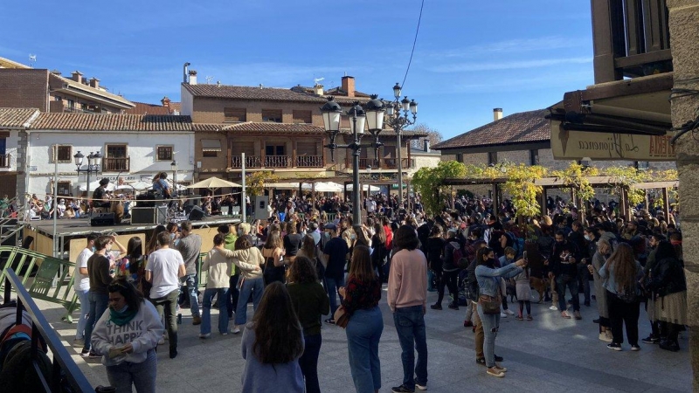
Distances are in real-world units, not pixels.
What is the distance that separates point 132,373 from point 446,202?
13.0 metres

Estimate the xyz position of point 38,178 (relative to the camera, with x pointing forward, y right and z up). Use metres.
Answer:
(29.19, -19.60, 1.13)

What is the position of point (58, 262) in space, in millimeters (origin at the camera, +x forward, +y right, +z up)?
(8055, -5044, -1145)

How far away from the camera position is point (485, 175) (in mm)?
13758

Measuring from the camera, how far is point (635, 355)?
5.81 meters

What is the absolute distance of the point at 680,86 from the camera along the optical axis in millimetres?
2805

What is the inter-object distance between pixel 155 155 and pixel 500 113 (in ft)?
92.5

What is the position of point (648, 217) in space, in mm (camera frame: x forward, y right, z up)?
(12883, 8310, -594)

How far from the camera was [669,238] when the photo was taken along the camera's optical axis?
724 cm

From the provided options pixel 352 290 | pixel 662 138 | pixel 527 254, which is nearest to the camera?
pixel 352 290

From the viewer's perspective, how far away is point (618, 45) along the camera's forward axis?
443 cm

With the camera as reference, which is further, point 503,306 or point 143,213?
point 143,213

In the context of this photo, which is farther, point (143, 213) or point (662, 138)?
point (143, 213)

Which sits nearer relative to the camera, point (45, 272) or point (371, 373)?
point (371, 373)

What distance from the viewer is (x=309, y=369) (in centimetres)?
423

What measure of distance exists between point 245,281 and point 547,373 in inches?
157

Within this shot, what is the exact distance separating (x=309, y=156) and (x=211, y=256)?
2875 centimetres

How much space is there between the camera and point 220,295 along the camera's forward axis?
22.2ft

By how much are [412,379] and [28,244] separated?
13.2 meters

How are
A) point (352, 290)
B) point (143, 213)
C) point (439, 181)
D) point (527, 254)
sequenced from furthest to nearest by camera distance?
point (439, 181), point (143, 213), point (527, 254), point (352, 290)

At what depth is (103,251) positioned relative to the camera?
582 cm

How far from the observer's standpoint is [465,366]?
18.1ft

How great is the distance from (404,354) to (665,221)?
1277cm
